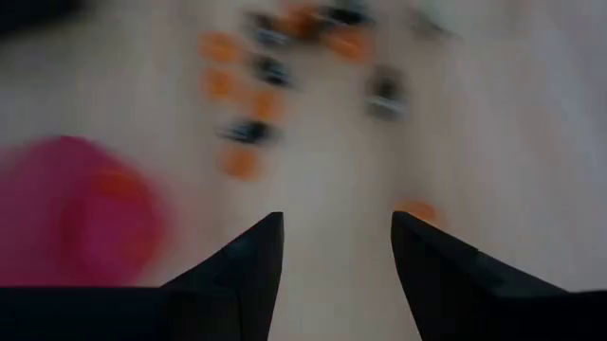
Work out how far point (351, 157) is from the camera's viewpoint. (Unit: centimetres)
21.6 cm
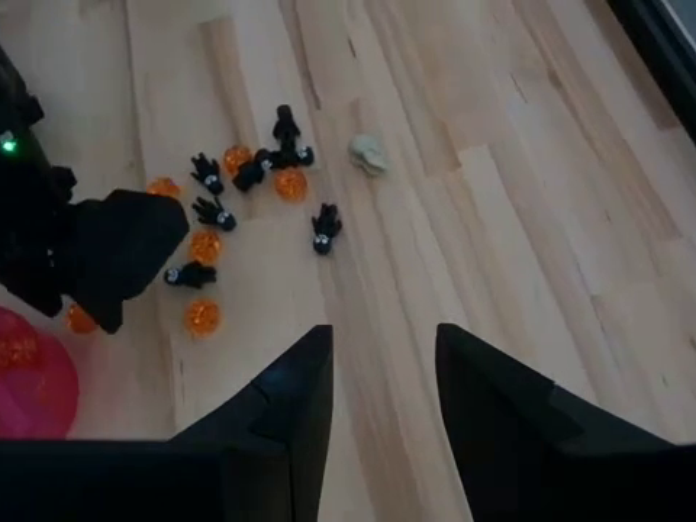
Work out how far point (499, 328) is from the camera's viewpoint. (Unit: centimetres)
30.3 cm
